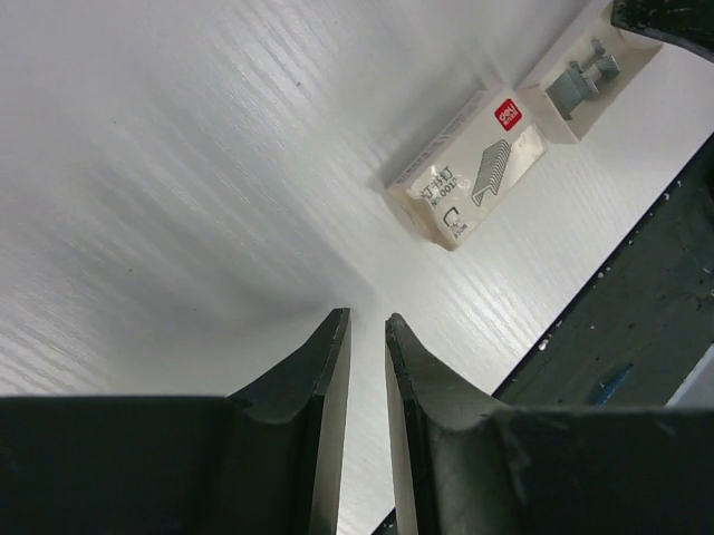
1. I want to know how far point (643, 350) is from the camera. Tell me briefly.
Point (643, 350) has a depth from the camera of 0.242 meters.
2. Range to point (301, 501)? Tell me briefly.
From the lens, point (301, 501) is about 0.064 meters away.
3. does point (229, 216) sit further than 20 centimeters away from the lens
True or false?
false
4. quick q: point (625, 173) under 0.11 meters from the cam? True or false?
false
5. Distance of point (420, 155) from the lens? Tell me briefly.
Measured from the camera, point (420, 155) is 0.155 meters away.
